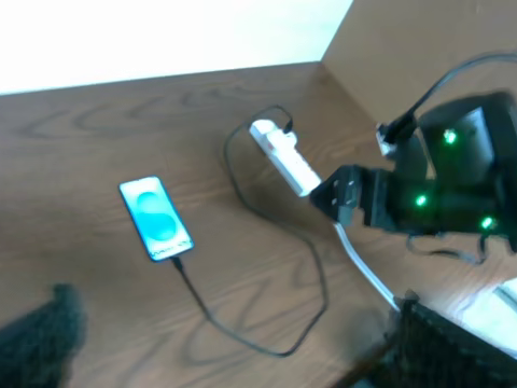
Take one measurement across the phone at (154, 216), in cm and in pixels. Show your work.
Real size: about 7.2 cm
Edge pixels: (136, 225), (174, 207)
Size in the image = sqrt((174 - 136)^2 + (225 - 207)^2) = 42 px
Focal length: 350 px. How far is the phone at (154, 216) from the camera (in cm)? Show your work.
Distance from the camera = focal length * real size / size in the image = 350 * 7.2 / 42 = 60.0 cm
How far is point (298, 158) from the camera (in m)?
0.780
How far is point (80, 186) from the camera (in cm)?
59.1
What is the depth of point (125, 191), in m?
0.606
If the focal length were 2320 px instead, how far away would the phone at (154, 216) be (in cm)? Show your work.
Distance from the camera = focal length * real size / size in the image = 2320 * 7.2 / 42 = 397.7 cm
